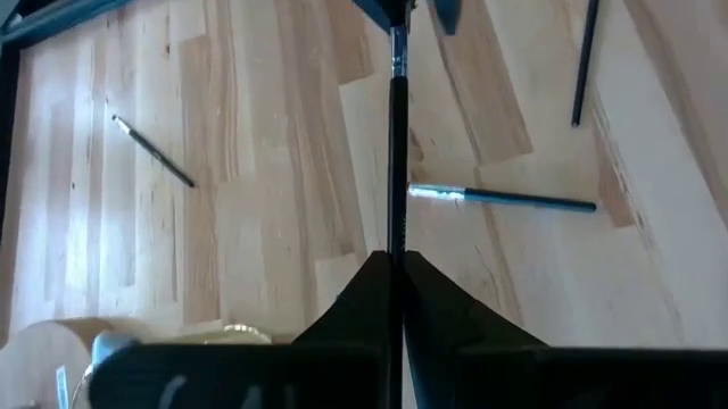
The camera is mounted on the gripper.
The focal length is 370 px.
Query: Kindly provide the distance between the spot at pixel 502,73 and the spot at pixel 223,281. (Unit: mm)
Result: 278 mm.
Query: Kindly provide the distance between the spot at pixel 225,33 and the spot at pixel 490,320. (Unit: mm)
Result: 400 mm.
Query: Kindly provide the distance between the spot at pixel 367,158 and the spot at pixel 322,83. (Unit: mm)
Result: 85 mm.
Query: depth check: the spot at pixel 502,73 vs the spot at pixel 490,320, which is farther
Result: The spot at pixel 502,73.
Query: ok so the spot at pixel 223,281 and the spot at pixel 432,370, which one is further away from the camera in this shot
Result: The spot at pixel 223,281.
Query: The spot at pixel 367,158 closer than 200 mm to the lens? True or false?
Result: False.
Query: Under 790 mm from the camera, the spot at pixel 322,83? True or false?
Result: True.
